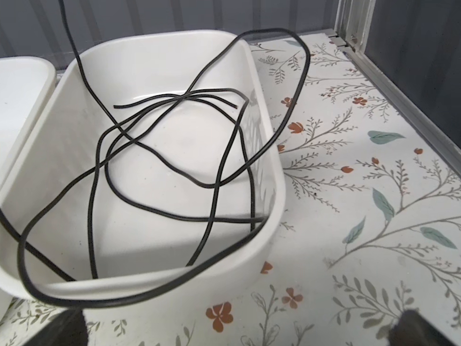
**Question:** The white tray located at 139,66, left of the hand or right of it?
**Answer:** Left, that's it.

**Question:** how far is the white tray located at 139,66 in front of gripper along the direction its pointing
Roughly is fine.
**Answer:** Roughly 27 cm.

